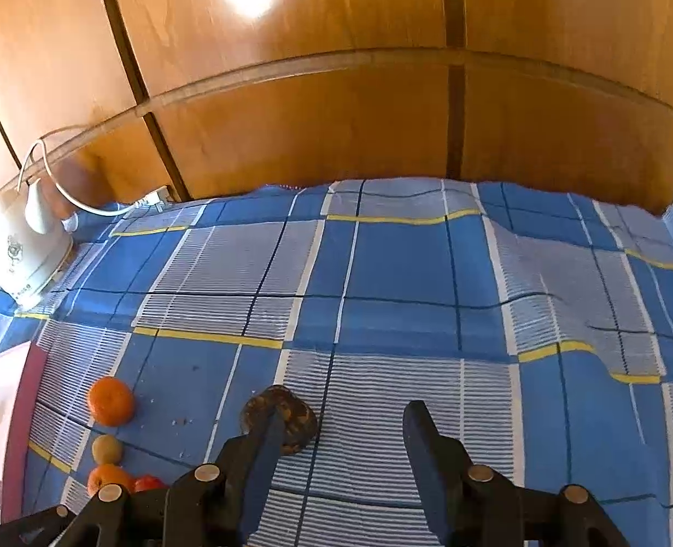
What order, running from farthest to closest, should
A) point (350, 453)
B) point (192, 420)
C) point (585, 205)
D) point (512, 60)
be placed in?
1. point (585, 205)
2. point (512, 60)
3. point (192, 420)
4. point (350, 453)

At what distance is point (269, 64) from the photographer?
325mm

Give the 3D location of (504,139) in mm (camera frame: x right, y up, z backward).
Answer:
(197, 168, -345)

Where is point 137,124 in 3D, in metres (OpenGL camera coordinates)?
(-0.279, 0.221, -0.384)

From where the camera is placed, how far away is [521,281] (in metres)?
0.240

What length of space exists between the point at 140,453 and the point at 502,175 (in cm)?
48.1

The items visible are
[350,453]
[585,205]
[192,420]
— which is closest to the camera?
[350,453]

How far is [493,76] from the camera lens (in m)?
0.295

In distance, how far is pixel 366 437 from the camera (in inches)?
7.68

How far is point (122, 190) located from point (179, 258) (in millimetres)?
242

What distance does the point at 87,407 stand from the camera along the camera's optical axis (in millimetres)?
230

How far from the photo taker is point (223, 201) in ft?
1.363

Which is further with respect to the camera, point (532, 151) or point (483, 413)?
point (532, 151)

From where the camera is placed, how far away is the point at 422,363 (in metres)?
0.226

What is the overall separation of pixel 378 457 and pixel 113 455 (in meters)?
0.198

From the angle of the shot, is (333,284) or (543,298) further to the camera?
(333,284)

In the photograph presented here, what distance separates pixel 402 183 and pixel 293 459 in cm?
31.8

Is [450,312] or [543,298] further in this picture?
[450,312]

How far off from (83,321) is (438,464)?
1.304 feet

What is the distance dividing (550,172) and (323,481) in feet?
1.399

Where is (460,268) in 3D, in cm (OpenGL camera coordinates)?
(10.8, 0.7, -28.2)

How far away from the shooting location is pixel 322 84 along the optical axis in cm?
33.8

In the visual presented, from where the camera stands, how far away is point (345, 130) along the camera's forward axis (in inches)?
14.80
